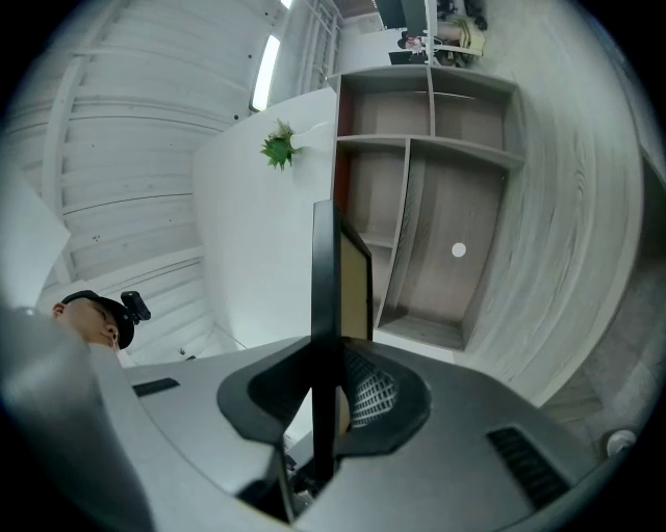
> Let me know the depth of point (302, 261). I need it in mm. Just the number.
776
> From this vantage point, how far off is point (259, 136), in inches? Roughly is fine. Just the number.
27
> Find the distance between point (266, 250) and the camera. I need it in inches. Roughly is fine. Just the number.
34
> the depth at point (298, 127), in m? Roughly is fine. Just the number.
0.57
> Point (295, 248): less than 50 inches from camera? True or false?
true
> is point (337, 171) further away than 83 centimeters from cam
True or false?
false
